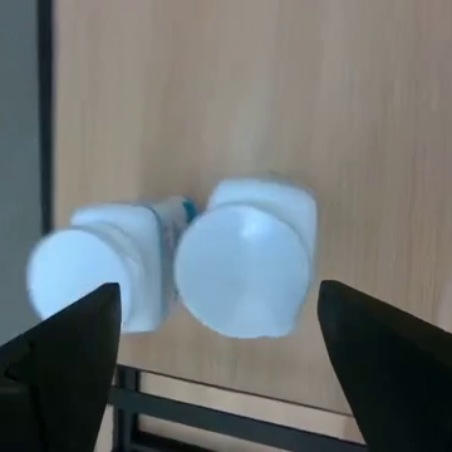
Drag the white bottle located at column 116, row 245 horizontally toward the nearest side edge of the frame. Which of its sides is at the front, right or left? left
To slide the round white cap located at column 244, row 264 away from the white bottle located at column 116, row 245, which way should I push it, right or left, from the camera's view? right
